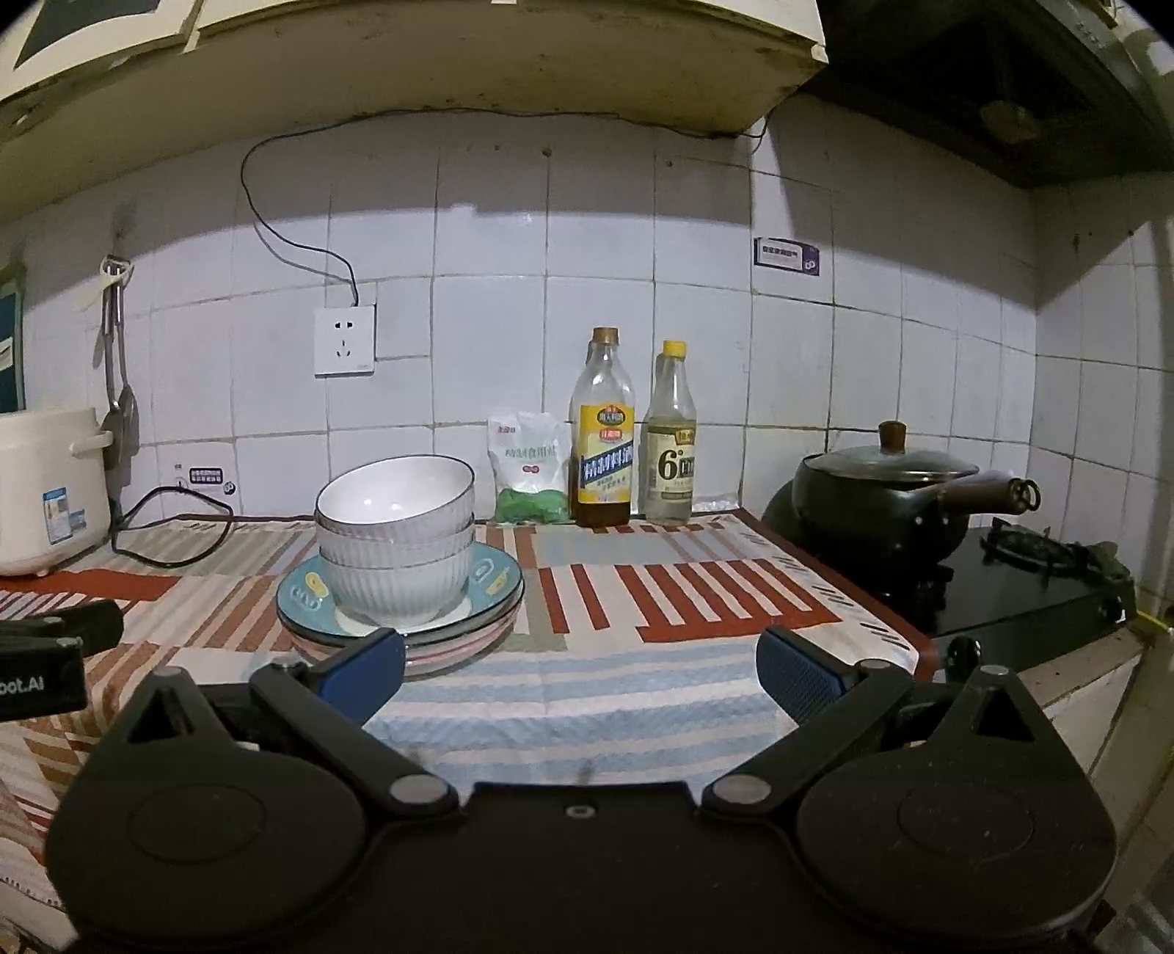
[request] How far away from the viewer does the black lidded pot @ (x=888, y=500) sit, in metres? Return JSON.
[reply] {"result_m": 0.562}
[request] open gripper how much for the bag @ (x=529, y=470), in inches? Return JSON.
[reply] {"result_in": 3.9}
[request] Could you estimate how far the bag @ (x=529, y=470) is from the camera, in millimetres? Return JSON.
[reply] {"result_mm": 718}
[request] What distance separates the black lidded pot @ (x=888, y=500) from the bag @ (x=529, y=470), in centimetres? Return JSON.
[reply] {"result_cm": 45.4}
